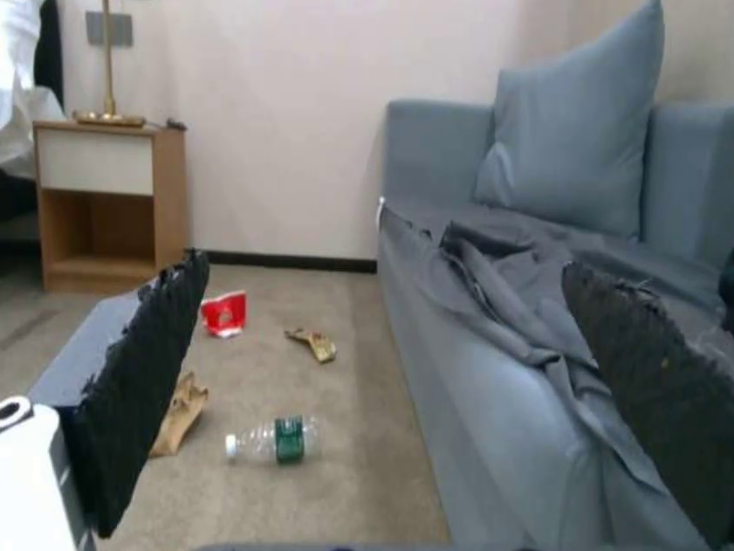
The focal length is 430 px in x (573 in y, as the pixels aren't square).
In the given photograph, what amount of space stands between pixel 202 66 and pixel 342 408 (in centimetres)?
129.1

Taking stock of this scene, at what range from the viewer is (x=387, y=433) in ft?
3.173

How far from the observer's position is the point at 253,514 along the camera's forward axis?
28.77 inches

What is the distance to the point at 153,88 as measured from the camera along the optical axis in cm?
171.9

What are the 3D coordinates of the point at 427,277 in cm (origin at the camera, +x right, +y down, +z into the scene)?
(10.8, 0.2, 77.4)

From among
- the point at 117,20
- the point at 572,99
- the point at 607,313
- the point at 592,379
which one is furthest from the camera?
the point at 117,20

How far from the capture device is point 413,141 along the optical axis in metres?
1.707

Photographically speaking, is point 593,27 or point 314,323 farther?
point 593,27

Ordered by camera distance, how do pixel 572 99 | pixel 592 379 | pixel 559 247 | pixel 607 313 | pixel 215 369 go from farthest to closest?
pixel 572 99
pixel 215 369
pixel 559 247
pixel 592 379
pixel 607 313

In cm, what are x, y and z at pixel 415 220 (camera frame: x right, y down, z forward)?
(13.0, -11.1, 114.6)

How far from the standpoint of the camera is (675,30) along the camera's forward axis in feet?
4.112

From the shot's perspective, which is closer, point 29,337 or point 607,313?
point 607,313

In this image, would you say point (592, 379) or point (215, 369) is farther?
point (215, 369)

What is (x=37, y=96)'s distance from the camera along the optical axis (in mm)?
1509

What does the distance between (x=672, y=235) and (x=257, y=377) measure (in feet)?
3.590

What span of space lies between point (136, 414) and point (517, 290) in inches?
28.11

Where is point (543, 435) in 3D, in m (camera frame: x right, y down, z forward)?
(0.178, 0.121, 0.438)

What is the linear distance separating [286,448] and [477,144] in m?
1.243

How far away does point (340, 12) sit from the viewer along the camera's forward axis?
173.6cm

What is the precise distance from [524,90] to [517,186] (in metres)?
0.278

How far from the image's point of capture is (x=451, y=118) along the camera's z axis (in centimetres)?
169.6

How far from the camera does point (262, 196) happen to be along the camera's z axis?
183.8 centimetres

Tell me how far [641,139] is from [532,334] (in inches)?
36.28
